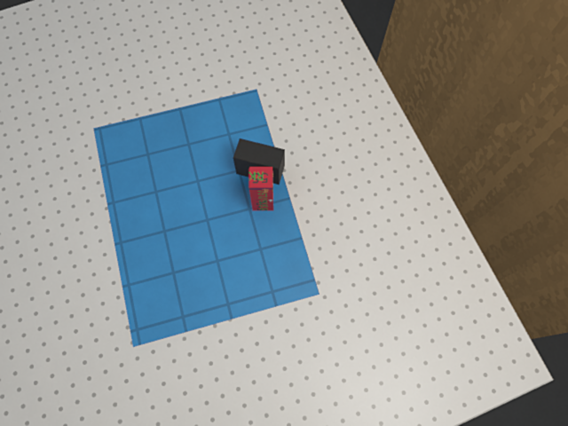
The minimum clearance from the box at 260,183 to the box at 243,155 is 1.2 cm.
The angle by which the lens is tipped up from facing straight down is 19°.
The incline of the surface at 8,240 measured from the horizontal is 0°.
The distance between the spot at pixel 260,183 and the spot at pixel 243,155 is 6.4 cm.
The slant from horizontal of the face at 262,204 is 90°.
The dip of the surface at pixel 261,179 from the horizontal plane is 0°.
